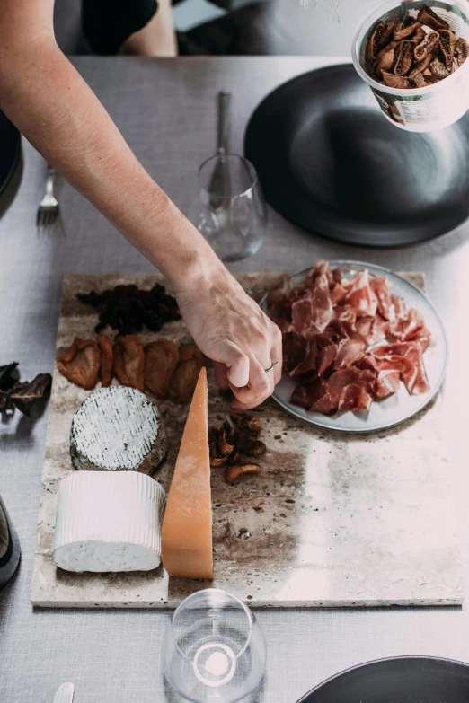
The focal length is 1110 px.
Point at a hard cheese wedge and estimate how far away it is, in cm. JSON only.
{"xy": [190, 497], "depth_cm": 93.2}
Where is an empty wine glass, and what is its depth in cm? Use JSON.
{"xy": [231, 206], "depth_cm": 112.8}
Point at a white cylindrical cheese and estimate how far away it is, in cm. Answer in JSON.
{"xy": [109, 522], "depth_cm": 94.3}
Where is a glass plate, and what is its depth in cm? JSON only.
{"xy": [399, 399], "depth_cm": 106.5}
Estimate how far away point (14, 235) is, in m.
1.206
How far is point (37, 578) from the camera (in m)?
0.977
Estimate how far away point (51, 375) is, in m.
1.099
